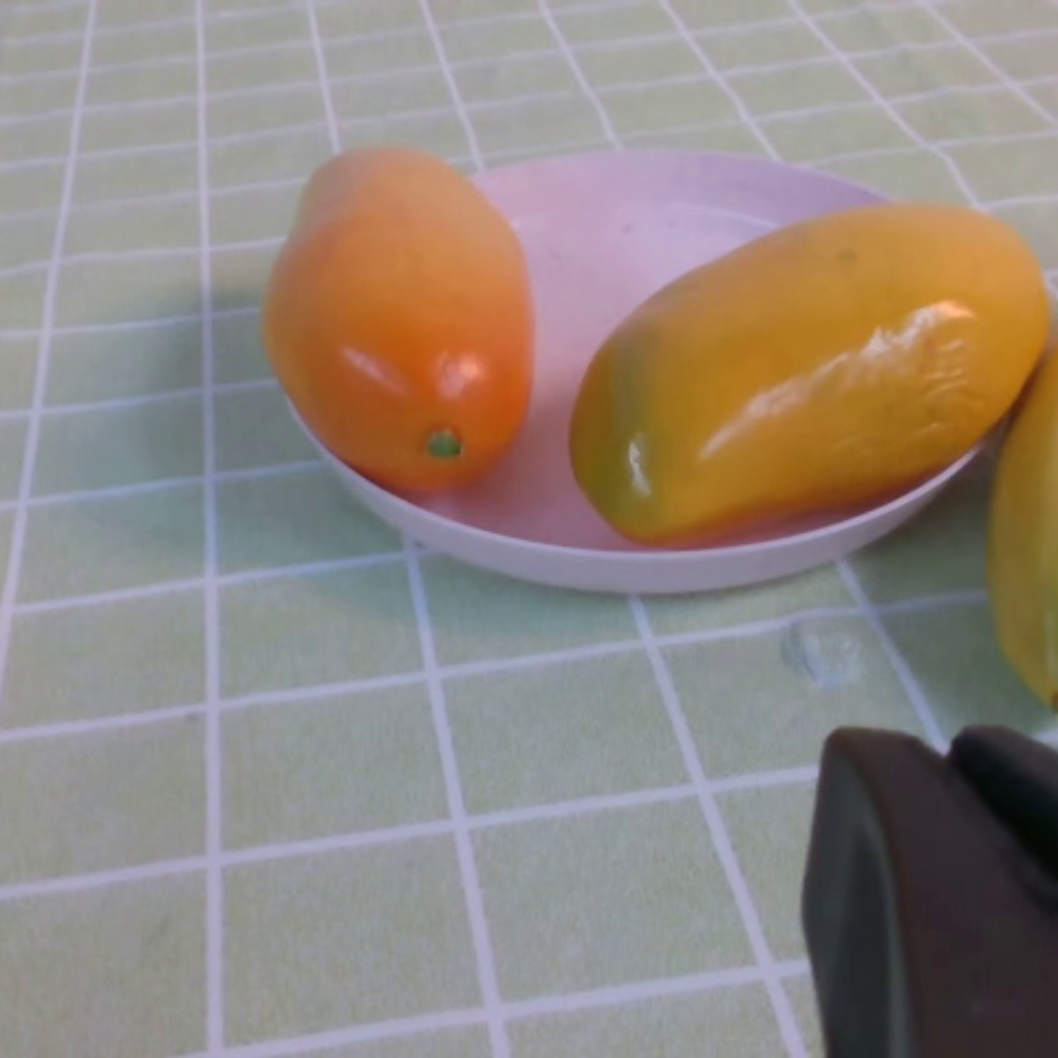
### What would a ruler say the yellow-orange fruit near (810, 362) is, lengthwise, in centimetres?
10.4 cm

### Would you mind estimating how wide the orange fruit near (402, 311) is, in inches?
2.6 in

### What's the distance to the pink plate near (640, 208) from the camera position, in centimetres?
40.5 cm

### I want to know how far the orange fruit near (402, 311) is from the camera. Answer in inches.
11.2 in

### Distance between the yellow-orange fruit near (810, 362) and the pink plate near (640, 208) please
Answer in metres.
0.150 m

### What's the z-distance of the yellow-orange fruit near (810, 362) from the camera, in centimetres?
27.0 cm

